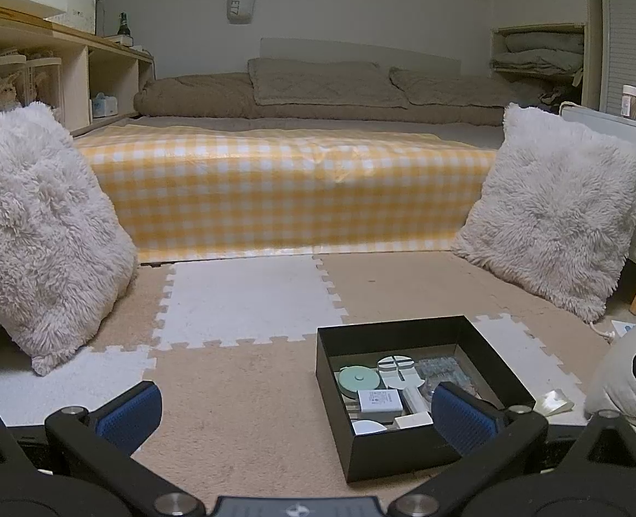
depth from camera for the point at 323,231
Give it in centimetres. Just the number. 83.8
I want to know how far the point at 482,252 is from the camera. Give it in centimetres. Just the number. 81.2
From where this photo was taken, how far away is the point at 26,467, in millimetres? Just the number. 58
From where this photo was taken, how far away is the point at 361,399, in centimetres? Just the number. 42.3
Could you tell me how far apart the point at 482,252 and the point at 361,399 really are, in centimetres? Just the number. 51.6
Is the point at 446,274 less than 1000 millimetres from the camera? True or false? True
